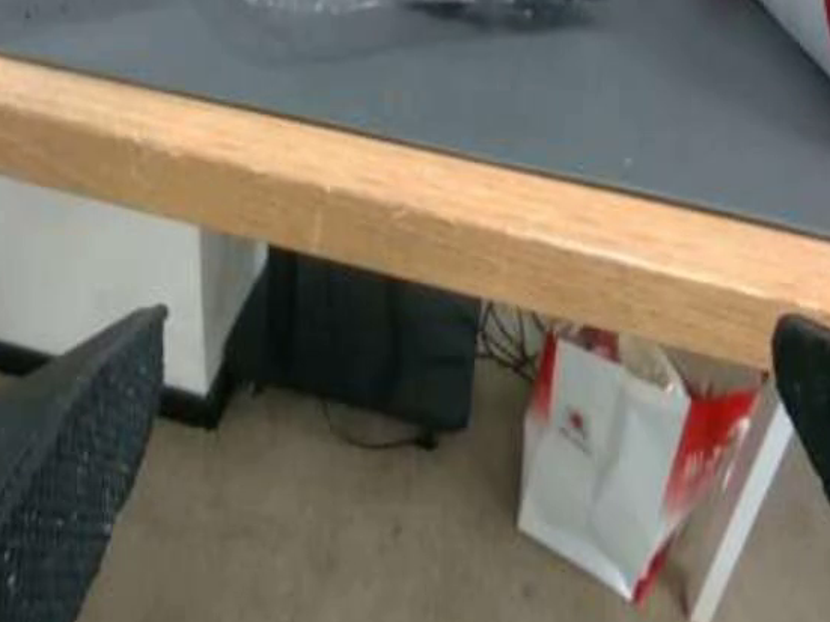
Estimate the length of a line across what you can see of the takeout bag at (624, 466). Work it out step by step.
Actual size ≈ 27.8 cm
Opposite edges: (525, 436), (706, 492)
Apparent size = √((706 − 525)² + (492 − 436)²) = 189 px
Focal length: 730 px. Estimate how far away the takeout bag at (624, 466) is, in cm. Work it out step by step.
Distance from the camera = focal length × actual size / apparent size = 730 × 27.8 / 189 = 107.4 cm
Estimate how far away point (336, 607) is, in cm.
112.0
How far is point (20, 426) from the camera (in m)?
0.081
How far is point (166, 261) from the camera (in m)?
1.178
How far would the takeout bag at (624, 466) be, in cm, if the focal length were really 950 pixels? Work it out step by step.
Distance from the camera = focal length × actual size / apparent size = 950 × 27.8 / 189 = 139.7 cm
